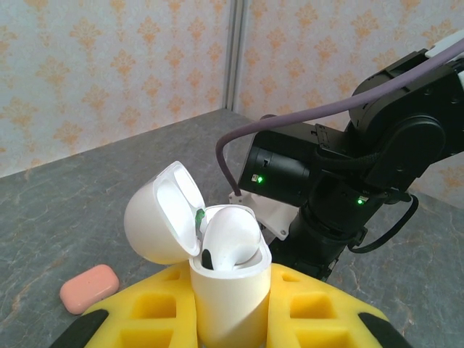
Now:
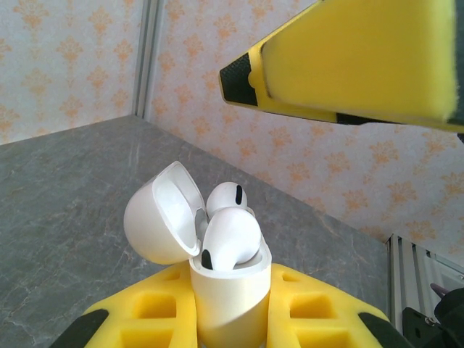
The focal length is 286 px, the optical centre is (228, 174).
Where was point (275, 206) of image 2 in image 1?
hidden
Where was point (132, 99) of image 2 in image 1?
[222, 95]
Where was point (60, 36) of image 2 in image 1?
[167, 47]
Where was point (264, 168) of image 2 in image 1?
hidden
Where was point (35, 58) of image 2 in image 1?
[150, 67]
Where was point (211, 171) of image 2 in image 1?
hidden
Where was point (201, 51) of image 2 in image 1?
[284, 43]
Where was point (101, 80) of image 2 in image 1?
[197, 80]
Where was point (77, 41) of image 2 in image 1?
[179, 49]
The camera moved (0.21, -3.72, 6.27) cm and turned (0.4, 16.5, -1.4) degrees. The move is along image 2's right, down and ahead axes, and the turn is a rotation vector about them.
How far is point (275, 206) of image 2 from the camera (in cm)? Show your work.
Match in image 1: hidden, so can't triangulate
Depth ≈ 59.1 cm
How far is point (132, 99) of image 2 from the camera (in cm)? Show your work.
Match in image 1: (222, 95)
Lens distortion: small
Without the rotation = (222, 95) rotated by (-0.4, -16.5, 1.4) degrees = (139, 92)
Parallax in x = 139 - 132 = 7 px, too small to triangulate
Depth ≈ 80.1 cm
